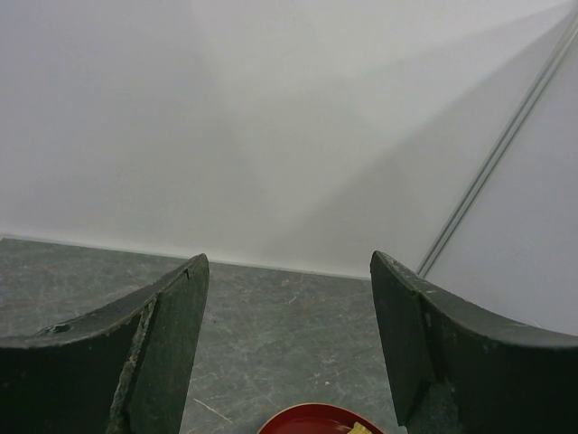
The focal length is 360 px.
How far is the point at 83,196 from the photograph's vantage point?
0.734 m

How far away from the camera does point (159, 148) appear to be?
2.410 ft

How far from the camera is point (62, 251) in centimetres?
71.7

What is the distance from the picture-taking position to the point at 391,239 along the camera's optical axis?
1.086 meters

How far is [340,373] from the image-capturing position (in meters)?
0.708

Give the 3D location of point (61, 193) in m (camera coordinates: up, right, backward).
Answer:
(0.052, -0.475, -0.716)

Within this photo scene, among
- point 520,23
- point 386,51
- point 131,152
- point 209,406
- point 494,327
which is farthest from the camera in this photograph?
point 520,23

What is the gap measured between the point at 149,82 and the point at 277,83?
254mm

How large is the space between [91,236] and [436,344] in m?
0.849

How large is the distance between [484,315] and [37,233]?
0.879 metres

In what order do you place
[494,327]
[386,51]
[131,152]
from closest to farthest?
[494,327] < [131,152] < [386,51]

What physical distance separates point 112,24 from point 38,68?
14.8cm

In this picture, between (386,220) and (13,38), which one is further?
(386,220)

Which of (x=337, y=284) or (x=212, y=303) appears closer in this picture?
(x=212, y=303)

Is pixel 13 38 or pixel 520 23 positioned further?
pixel 520 23

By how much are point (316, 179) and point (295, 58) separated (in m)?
0.291

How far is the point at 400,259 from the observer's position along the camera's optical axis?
1.149 m

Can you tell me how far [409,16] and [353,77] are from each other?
0.560 feet

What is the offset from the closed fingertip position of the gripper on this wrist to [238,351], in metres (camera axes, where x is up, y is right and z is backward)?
(-0.231, -0.102, -0.514)

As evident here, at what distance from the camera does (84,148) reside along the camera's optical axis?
68.9 cm

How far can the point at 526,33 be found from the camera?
0.872 meters

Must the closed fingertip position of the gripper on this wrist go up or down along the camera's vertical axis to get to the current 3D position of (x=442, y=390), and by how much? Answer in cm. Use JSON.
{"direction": "down", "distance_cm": 2.0}

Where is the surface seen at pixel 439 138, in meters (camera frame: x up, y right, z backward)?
(0.215, 0.392, -0.951)

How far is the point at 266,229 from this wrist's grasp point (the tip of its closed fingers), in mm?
777

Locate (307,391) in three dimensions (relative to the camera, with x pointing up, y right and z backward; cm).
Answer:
(-31.4, 2.4, -64.1)

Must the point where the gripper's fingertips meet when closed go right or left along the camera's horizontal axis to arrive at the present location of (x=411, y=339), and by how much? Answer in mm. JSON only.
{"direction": "right", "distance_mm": 35}

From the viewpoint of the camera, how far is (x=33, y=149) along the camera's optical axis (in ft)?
2.173
